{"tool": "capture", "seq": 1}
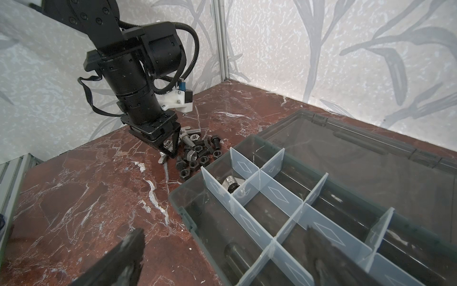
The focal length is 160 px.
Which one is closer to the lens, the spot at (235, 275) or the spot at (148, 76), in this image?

spot at (235, 275)

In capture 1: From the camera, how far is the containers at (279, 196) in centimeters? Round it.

24

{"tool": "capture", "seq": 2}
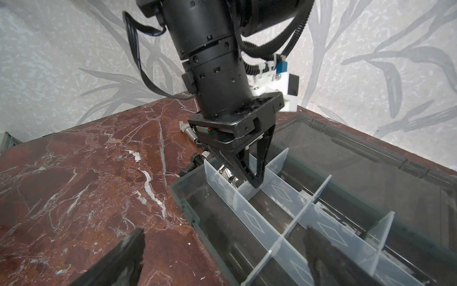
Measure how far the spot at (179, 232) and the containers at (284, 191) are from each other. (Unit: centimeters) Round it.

16

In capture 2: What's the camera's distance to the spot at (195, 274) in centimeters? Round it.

20

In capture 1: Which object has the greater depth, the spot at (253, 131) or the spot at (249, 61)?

spot at (249, 61)

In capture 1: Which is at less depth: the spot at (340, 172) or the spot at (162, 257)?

spot at (162, 257)

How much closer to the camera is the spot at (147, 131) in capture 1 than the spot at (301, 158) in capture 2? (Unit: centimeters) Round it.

7

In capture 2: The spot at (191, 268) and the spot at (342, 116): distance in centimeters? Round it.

51

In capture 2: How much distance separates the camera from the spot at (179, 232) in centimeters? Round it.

24

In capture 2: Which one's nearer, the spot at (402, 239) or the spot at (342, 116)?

spot at (402, 239)

